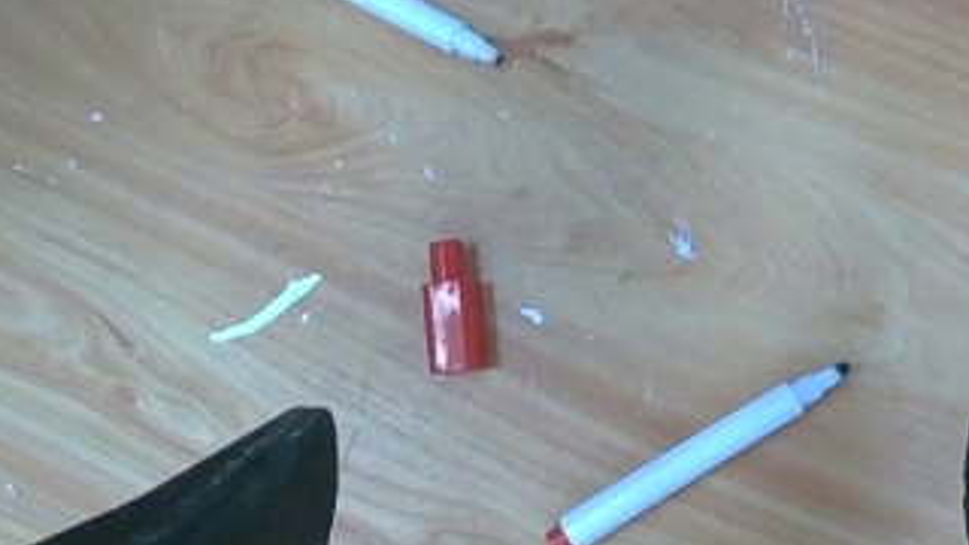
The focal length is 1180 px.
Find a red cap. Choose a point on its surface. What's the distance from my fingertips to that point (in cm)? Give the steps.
Where the fingertips would meet: pixel (606, 439), depth: about 14.9 cm
Red cap: pixel (449, 307), depth: about 29.8 cm
Forward = object depth - fingertip depth = 29.8 - 14.9 = 14.9 cm
Right of the fingertips: about -4.6 cm
Down from the fingertips: about -1.4 cm
Distance = sqrt(forward^2 + right^2 + down^2) = sqrt(14.9^2 + (-4.6)^2 + (-1.4)^2) = 15.7 cm
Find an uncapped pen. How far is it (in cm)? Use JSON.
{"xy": [697, 458], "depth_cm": 29.1}
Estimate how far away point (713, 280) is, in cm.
30.2
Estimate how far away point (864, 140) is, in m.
0.301
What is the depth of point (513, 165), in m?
0.309
